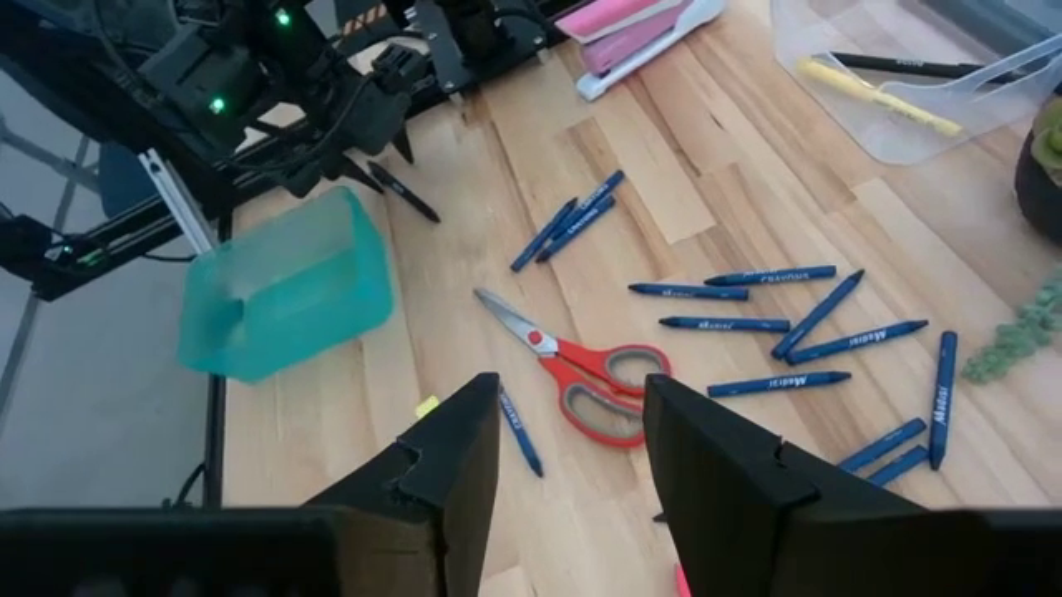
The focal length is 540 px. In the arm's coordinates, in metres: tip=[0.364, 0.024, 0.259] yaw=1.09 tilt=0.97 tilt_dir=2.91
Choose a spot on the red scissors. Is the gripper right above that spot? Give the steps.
Red scissors: at (558, 354)
Spot straight below the gripper: (692, 557)
Gap right in the image ≈ -0.075 m
Gap up in the image ≈ 0.144 m
Image right, in the arm's axes = (cos(yaw), sin(yaw)) = (cos(1.09), sin(1.09)) = (0.462, 0.887)
Image up, in the arm's axes = (-sin(yaw), cos(yaw)) = (-0.887, 0.462)
Move = gap right × image right + gap up × image up = -0.075 × (0.462, 0.887) + 0.144 × (-0.887, 0.462) = (-0.162, 0.000) m
Target = tip + move = (0.364, 0.024) + (-0.162, 0.000) = (0.202, 0.024) m
Distance to move = √((-0.162)² + 0.000²) = 0.162 m
Lined up (within 0.02 m)? 0.162 ≥ 0.02, so no
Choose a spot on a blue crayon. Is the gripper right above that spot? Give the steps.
Blue crayon: at (847, 287)
Spot straight below the gripper: (692, 557)
Gap right in the image ≈ 0.129 m
Gap up in the image ≈ 0.161 m
Image right, in the arm's axes = (cos(yaw), sin(yaw)) = (cos(1.09), sin(1.09)) = (0.462, 0.887)
Image up, in the arm's axes = (-sin(yaw), cos(yaw)) = (-0.887, 0.462)
Move = gap right × image right + gap up × image up = 0.129 × (0.462, 0.887) + 0.161 × (-0.887, 0.462) = (-0.083, 0.189) m
Target = tip + move = (0.364, 0.024) + (-0.083, 0.189) = (0.281, 0.213) m
Distance to move = √((-0.083)² + 0.189²) = 0.206 m
Lined up (within 0.02 m)? 0.206 ≥ 0.02, so no
